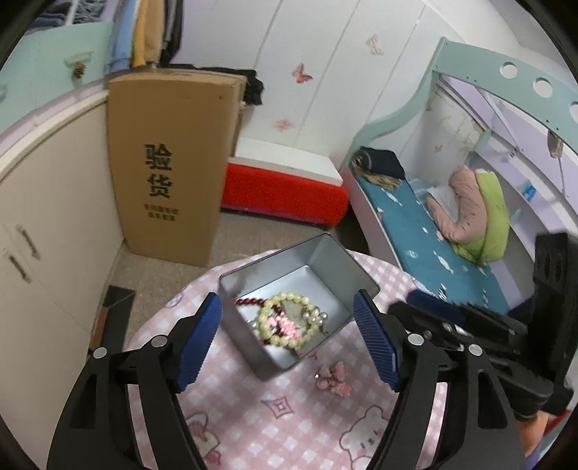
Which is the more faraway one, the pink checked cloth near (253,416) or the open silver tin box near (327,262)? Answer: the open silver tin box
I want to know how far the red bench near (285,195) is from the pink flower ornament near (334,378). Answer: 113.6 centimeters
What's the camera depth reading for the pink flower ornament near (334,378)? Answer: 20.6 centimeters
